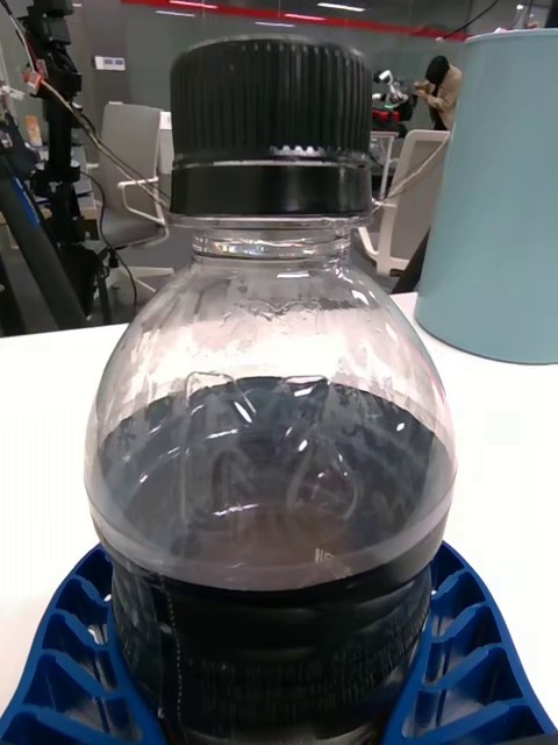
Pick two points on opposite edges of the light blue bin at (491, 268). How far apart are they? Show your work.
Real size ≈ 22.9 cm
Opposite edges: (487, 35), (487, 356)
Size in pixels = 356 − 35 = 321 px
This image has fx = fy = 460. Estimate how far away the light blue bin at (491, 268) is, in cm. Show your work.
Distance from the camera = focal length × real size / size in pixels = 460 × 22.9 / 321 = 32.8 cm
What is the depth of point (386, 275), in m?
2.054
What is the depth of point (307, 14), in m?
5.985
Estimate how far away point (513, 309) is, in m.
0.355
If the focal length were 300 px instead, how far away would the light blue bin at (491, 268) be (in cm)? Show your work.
Distance from the camera = focal length × real size / size in pixels = 300 × 22.9 / 321 = 21.4 cm
